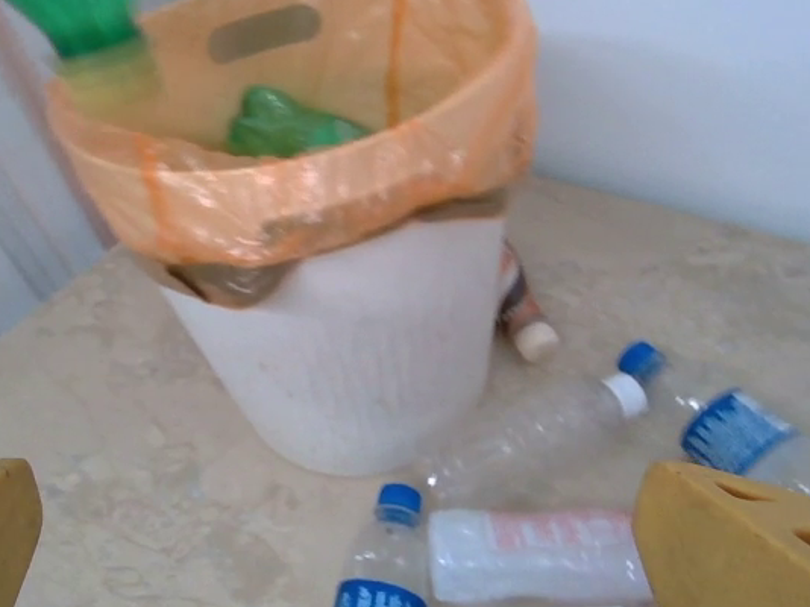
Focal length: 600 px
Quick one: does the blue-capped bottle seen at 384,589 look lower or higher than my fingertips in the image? In the image, the blue-capped bottle seen at 384,589 appears lower than the fingertips.
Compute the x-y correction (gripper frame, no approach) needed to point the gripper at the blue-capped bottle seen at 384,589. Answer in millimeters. You'd move 28 mm right and 248 mm down.
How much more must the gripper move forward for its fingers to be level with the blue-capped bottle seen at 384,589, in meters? Roughly 0.16 m ahead of the tips.
